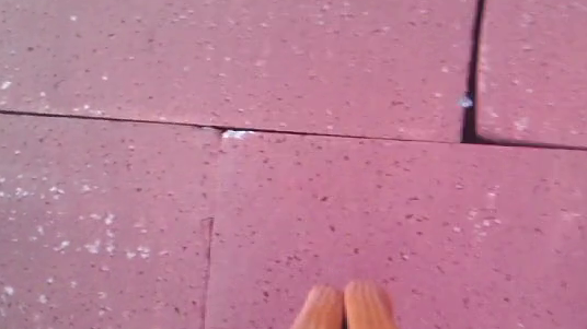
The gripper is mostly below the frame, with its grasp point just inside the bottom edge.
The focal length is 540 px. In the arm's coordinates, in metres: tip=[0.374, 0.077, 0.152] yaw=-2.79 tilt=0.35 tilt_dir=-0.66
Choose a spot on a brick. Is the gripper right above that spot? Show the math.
Brick: at (105, 201)
Spot straight below the gripper: (393, 237)
Offset right in the image: about -0.138 m
Offset up in the image: about 0.010 m
Image right, in the arm's axes = (cos(yaw), sin(yaw)) = (cos(-2.79), sin(-2.79)) = (-0.939, -0.344)
Image up, in the arm's axes = (-sin(yaw), cos(yaw)) = (0.344, -0.939)
Move = offset right * image right + offset up * image up = -0.138 * (-0.939, -0.344) + 0.010 * (0.344, -0.939) = (0.133, 0.038) m
Goal = tip + move = (0.374, 0.077) + (0.133, 0.038) = (0.507, 0.115) m
Distance to move = sqrt(0.133^2 + 0.038^2) = 0.138 m
Lined up (within 0.02 m)? 0.138 >= 0.02, so no
